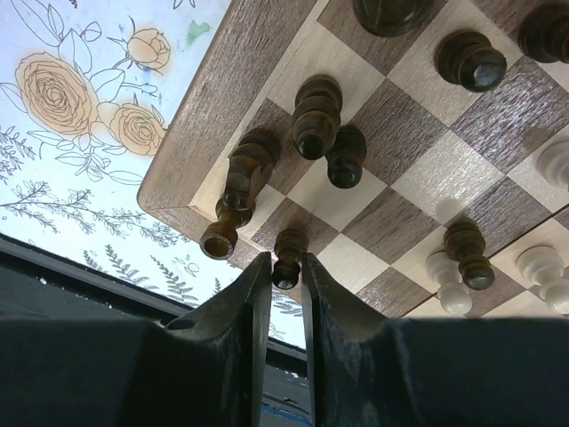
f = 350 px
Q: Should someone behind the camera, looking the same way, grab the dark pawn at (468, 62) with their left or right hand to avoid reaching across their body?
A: right
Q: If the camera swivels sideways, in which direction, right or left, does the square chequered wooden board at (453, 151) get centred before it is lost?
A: right
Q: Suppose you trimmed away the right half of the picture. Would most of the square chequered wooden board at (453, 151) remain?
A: no
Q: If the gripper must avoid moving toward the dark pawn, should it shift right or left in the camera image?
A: left
